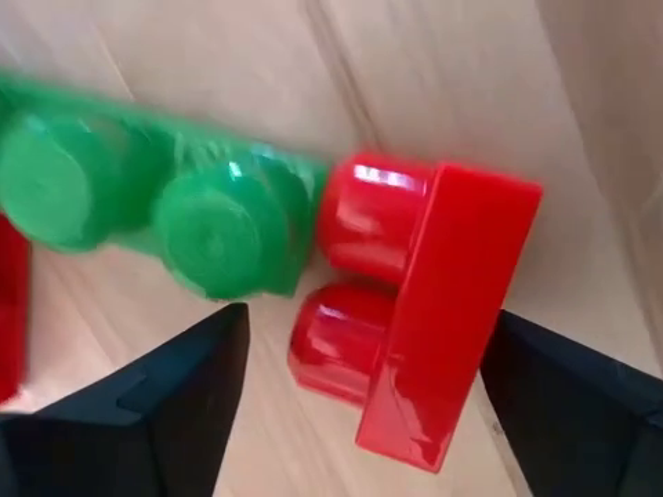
* **depth to the long green studded brick at x=83, y=174:** 8.0 cm
* **true distance the small red two-stud plastic brick at x=430, y=311 to the point at x=279, y=354:** 5.8 cm
* **measured distance the point at x=445, y=256 to the long green studded brick at x=83, y=174:** 6.6 cm
* **lens-to-point at x=184, y=65 distance:** 10.7 cm
* **the small red two-stud plastic brick at x=430, y=311 depth:** 8.0 cm
* **estimated 3D distance, the point at x=286, y=242 to the point at x=582, y=84:** 7.6 cm
* **distance between the point at x=184, y=65 and the point at x=111, y=39:** 1.9 cm
* **lens-to-point at x=279, y=354 distance:** 12.4 cm
